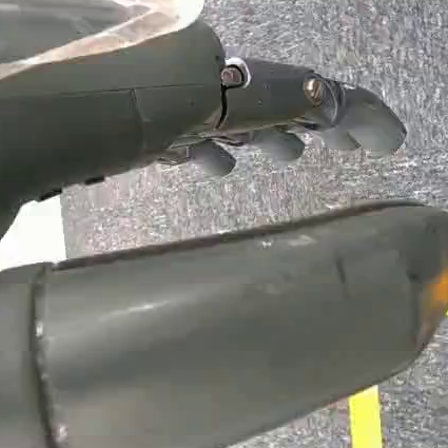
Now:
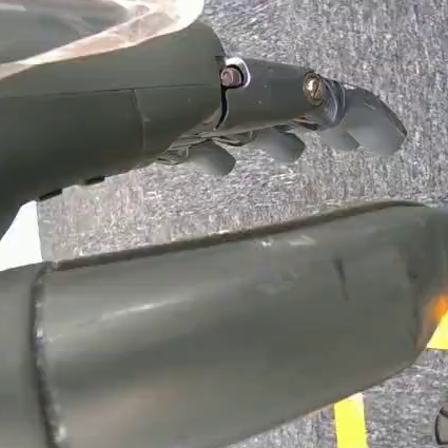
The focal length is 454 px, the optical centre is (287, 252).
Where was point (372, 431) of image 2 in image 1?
[385, 403]
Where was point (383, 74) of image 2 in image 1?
[403, 28]
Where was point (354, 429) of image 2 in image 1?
[367, 402]
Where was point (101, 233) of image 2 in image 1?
[120, 207]
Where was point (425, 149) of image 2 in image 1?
[446, 106]
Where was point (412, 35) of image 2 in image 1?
out of view
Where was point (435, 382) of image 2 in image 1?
out of view
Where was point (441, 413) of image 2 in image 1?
out of view
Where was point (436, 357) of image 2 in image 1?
out of view
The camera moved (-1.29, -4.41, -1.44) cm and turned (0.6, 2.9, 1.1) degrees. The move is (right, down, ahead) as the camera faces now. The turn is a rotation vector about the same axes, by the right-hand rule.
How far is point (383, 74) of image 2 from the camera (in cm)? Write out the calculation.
Same point in image 1: (403, 28)
Lens distortion: small
Without the rotation = (403, 28) rotated by (-0.6, -2.9, -1.1) degrees = (374, 34)
Shift in y = 34 − 74 = -40 px
Pixels from centre = 34 − 252 = -218 px
Depth = (focal length × move down − pixels from centre × move ahead) ÷ shift = (454 × (-4.41) − (-218) × (-1.44)) ÷ (-40) = (-2002.14 − 313.92) ÷ (-40) = -2316.06 ÷ (-40) = 57.9 cm
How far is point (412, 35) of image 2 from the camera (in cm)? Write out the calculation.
Same point in image 1: out of view, so can't triangulate
Depth ≈ 55.1 cm
